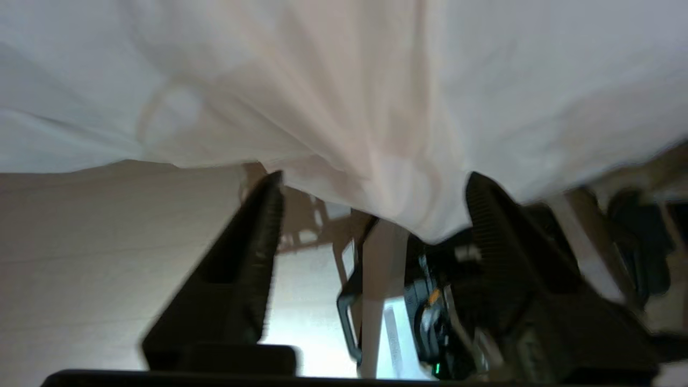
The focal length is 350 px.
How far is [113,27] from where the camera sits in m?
0.25

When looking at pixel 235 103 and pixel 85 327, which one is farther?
pixel 85 327

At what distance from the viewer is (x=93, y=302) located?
1006mm

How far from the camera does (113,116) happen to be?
290 mm

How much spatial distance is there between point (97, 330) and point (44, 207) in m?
0.39

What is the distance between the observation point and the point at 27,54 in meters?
0.26

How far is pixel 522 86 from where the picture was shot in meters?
0.27

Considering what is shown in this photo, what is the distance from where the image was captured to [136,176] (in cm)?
89.5

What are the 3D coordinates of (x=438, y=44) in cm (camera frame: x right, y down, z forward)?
(6.8, -11.1, 25.1)

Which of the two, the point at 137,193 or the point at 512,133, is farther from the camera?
the point at 137,193

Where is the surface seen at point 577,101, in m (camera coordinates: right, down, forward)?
(0.187, -0.077, 0.279)

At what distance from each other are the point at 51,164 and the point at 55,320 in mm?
992

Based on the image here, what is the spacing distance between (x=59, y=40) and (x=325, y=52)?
197 millimetres

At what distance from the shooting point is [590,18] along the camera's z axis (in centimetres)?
24.1

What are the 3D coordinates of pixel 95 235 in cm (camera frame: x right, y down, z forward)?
(-68.5, 10.5, 95.2)

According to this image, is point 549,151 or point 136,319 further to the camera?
point 136,319

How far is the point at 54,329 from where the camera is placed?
1.03 m

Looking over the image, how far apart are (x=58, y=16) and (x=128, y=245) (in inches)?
33.50

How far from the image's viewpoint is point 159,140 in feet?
1.00

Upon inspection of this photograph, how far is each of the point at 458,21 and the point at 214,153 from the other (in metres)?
0.22

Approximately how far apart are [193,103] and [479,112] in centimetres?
22.8
